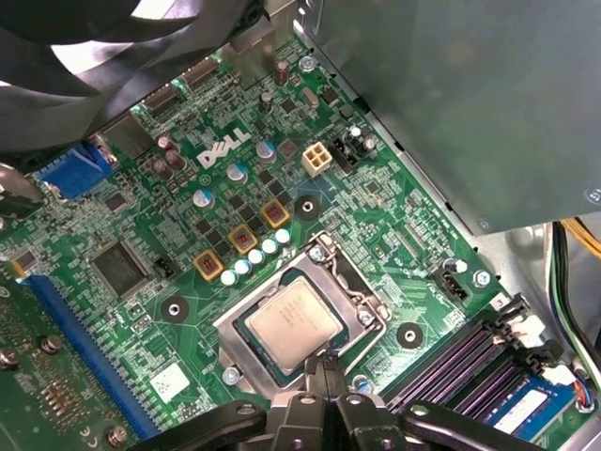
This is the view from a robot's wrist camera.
Q1. If I'm looking through this camera, how far away is the grey metal power supply box near <451, 104>? A rough figure will do. Answer in a sentence.
A1. The grey metal power supply box near <451, 104> lies at roughly 14 cm from the camera.

Q2. Is the green motherboard near <375, 216> more in the foreground than the spot at <439, 45>?
A2. no

Q3. Between the spot at <545, 19> and the spot at <408, 379>, which is further from where the shot was taken? Answer in a sentence.
A3. Of the spot at <408, 379> and the spot at <545, 19>, the one farther from the camera is the spot at <408, 379>.

